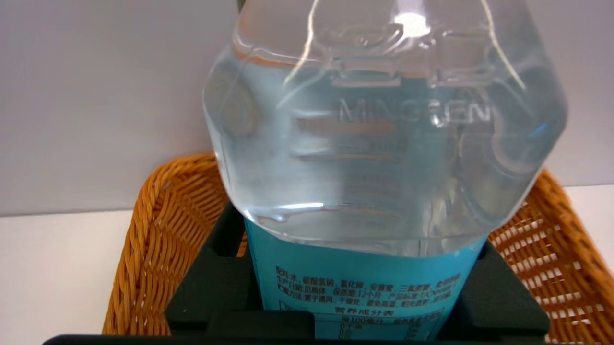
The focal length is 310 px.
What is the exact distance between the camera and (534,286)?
8.77 inches

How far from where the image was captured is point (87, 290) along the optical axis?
263 millimetres

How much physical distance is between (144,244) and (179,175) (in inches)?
2.18

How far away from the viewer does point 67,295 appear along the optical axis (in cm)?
26.1

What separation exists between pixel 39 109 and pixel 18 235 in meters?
0.17

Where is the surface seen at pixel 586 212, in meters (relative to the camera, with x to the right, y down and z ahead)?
(0.288, 0.040, 0.321)

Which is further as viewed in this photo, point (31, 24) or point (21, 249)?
point (21, 249)

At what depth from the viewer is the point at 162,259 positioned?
0.21 meters

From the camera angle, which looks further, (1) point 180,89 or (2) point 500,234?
(2) point 500,234

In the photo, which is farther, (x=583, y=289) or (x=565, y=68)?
(x=565, y=68)

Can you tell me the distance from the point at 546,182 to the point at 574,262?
0.06 meters

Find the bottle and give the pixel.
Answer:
(383, 143)

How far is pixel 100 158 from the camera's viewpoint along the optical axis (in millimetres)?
240

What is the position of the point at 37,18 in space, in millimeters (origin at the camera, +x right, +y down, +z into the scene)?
(-144, -82, 163)

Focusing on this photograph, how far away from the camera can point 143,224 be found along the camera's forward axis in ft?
0.66

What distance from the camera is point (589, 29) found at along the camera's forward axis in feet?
0.65

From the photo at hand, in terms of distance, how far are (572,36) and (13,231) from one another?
0.48 m

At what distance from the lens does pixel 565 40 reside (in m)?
0.20
